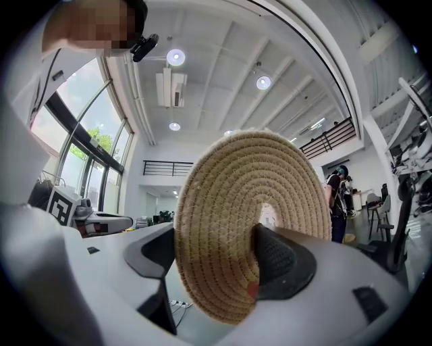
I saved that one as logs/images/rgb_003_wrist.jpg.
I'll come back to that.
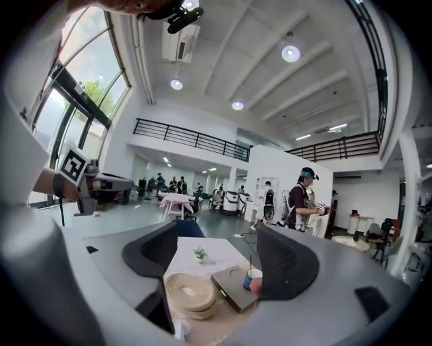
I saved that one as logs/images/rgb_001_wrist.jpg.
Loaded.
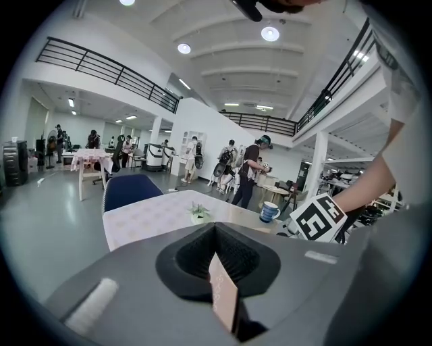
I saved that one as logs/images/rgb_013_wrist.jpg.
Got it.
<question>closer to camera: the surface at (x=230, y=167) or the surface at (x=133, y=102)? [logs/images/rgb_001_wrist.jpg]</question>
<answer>The surface at (x=133, y=102), I think.</answer>
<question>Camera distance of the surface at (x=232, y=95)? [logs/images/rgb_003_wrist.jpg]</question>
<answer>That's 4.26 m.</answer>
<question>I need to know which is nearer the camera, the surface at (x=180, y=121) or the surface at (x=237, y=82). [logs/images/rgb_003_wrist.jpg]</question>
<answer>The surface at (x=237, y=82) is the nearer one.</answer>
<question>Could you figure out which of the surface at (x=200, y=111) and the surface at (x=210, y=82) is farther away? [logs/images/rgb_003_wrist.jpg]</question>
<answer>The surface at (x=200, y=111), by depth.</answer>
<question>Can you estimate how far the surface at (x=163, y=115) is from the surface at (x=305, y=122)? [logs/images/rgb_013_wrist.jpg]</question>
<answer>roughly 6.37 m</answer>
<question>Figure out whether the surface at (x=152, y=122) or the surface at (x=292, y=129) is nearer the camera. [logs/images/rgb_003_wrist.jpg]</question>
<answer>The surface at (x=152, y=122) sits closer.</answer>
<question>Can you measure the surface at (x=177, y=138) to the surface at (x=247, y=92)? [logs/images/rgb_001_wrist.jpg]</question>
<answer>Close to 4.39 m.</answer>
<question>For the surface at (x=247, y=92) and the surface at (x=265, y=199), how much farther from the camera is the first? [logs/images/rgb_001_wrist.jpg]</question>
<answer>The gap is 1.55 m.</answer>
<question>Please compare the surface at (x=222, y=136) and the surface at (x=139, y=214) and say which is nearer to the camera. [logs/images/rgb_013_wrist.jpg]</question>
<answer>I'd say the surface at (x=139, y=214).</answer>
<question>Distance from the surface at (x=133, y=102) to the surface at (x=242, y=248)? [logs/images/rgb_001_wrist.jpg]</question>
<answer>6.01 m</answer>
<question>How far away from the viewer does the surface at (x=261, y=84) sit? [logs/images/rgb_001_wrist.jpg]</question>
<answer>Looks like 3.79 m.</answer>
